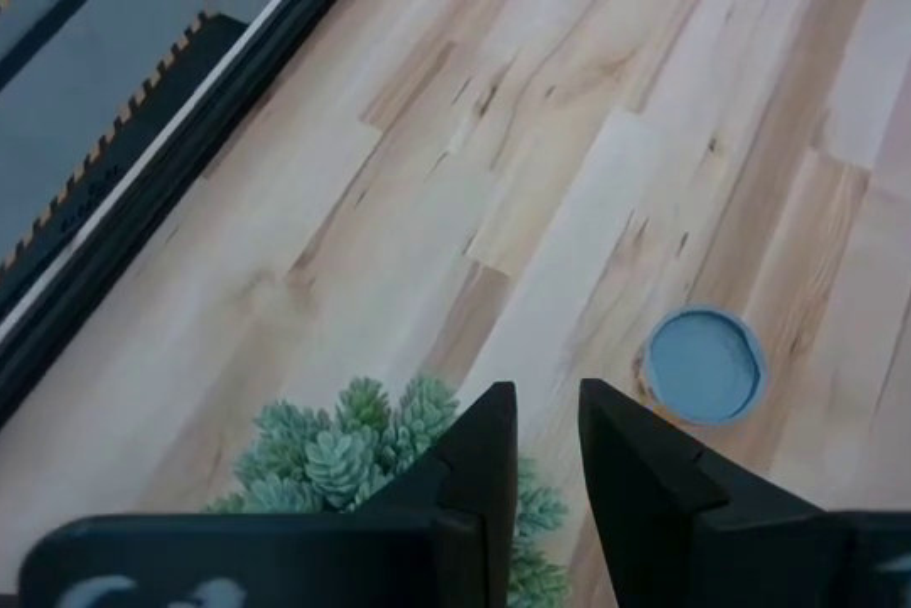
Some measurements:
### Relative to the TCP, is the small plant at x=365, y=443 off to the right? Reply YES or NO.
NO.

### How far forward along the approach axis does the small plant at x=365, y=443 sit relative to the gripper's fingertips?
About 6.6 cm.

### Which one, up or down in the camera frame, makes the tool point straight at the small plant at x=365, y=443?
Down.

